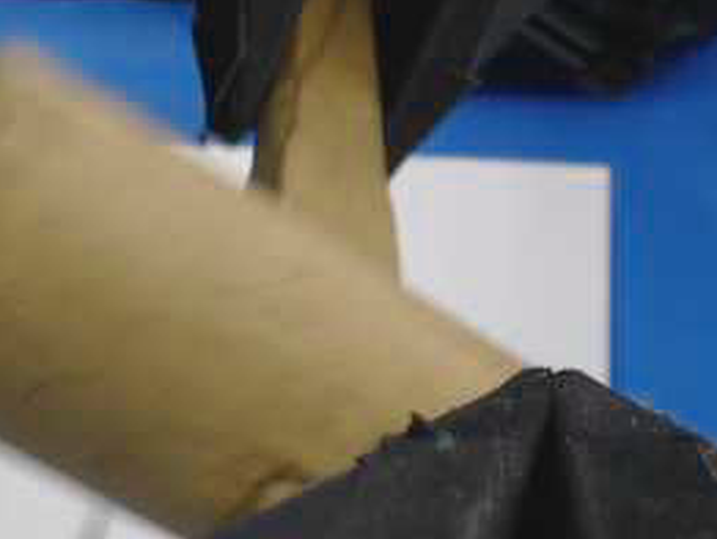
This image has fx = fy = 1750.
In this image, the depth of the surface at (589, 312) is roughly five hundred eighty-four millimetres.
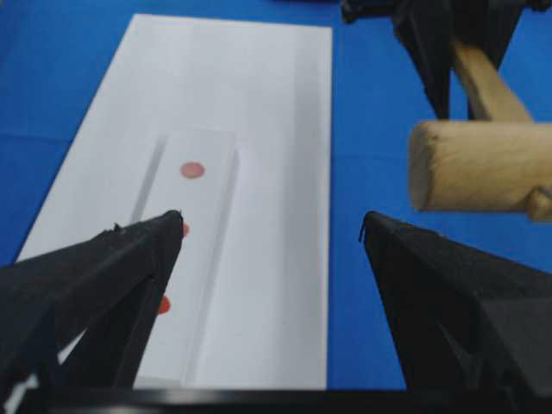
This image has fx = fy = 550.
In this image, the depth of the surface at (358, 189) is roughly four hundred forty-seven millimetres.
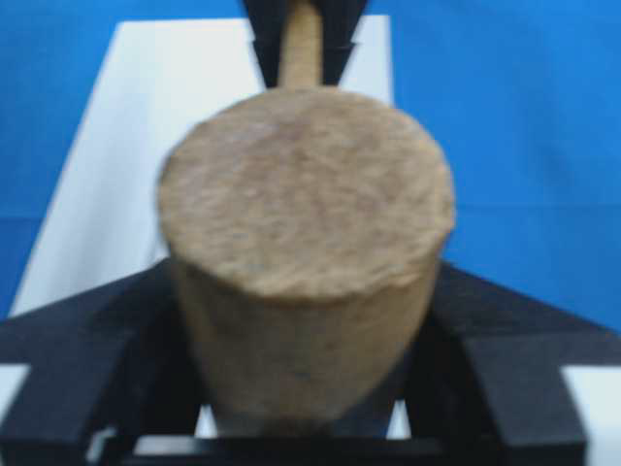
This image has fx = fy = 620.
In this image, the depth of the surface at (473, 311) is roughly one hundred fifteen millimetres.
